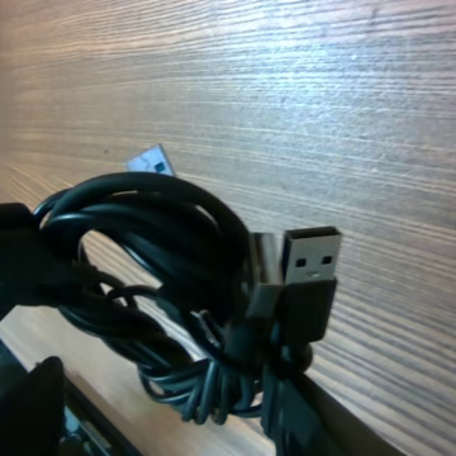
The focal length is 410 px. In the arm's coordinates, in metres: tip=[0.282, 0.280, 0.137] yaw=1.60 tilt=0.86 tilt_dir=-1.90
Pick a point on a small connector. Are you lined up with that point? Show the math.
Small connector: at (309, 255)
Spot straight below the gripper: (217, 354)
Gap right in the picture ≈ 0.025 m
Gap up in the picture ≈ 0.031 m
Picture right, in the arm's axes = (cos(yaw), sin(yaw)) = (cos(1.60), sin(1.60)) = (-0.029, 1.000)
Picture up, in the arm's axes = (-sin(yaw), cos(yaw)) = (-1.000, -0.029)
Move = gap right × picture right + gap up × picture up = 0.025 × (-0.029, 1.000) + 0.031 × (-1.000, -0.029) = (-0.032, 0.024) m
Target = tip + move = (0.282, 0.280) + (-0.032, 0.024) = (0.250, 0.304) m
Distance to move = √((-0.032)² + 0.024²) = 0.040 m
Lined up (within 0.02 m)? 0.040 ≥ 0.02, so no
